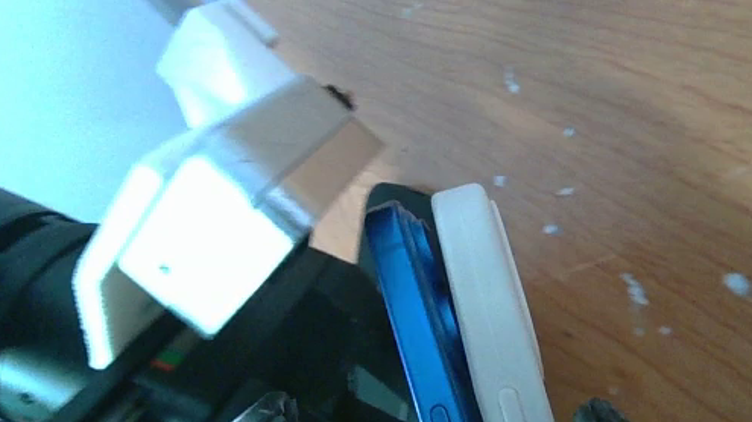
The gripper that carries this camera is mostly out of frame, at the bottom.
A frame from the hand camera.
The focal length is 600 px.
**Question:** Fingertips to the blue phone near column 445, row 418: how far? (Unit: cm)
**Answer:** 0.2 cm

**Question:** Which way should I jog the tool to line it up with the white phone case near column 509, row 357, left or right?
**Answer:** Right

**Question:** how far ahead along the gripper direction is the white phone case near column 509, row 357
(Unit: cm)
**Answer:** 0.8 cm

